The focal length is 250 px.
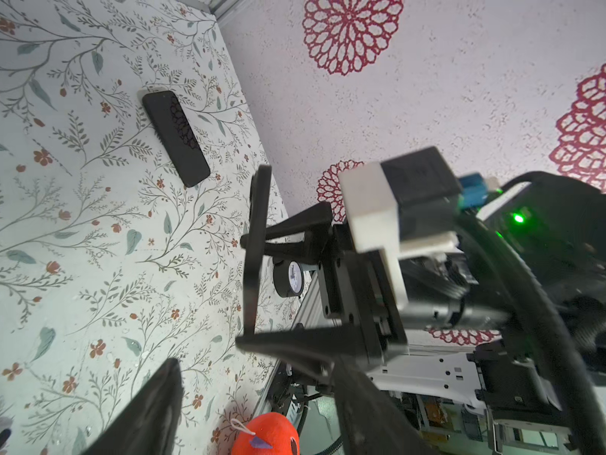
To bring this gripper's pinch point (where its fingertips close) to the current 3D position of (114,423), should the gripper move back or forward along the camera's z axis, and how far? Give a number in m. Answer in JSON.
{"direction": "back", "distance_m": 0.036}

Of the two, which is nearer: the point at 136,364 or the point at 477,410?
the point at 136,364

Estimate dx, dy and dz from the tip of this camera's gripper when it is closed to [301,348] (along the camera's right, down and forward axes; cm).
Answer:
(1.5, 1.8, 6.2)

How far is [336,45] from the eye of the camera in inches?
23.80

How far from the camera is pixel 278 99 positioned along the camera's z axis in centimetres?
68.1

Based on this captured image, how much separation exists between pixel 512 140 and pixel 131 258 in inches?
29.35

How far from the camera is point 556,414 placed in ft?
1.20

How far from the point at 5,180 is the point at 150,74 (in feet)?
0.87

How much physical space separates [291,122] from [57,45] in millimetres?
511

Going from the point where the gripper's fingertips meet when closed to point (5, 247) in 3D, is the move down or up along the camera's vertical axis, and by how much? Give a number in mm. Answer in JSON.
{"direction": "up", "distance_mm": 33}

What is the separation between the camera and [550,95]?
1.845ft

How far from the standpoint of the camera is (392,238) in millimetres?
126

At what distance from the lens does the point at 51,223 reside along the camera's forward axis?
225mm

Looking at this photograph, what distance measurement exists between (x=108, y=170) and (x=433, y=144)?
65.5 cm

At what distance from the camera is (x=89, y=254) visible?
0.25m

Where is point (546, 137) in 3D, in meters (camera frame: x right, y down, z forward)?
(0.471, -0.167, 0.592)

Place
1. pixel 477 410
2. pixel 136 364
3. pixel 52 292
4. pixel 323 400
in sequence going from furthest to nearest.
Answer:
1. pixel 323 400
2. pixel 477 410
3. pixel 136 364
4. pixel 52 292

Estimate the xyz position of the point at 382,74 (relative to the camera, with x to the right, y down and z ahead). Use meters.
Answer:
(0.171, -0.322, 0.607)

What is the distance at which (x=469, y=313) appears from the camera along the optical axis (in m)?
0.20

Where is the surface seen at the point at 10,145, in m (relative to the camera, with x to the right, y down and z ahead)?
(-0.287, -0.076, 0.203)

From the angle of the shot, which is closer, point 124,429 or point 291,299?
point 124,429

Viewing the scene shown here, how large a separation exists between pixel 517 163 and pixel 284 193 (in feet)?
1.75

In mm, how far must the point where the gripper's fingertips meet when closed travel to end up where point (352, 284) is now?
94

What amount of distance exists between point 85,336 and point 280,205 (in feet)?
1.70

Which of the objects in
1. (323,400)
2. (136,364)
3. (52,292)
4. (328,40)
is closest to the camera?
(52,292)

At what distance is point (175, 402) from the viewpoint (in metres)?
0.08

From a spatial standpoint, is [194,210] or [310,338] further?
[194,210]
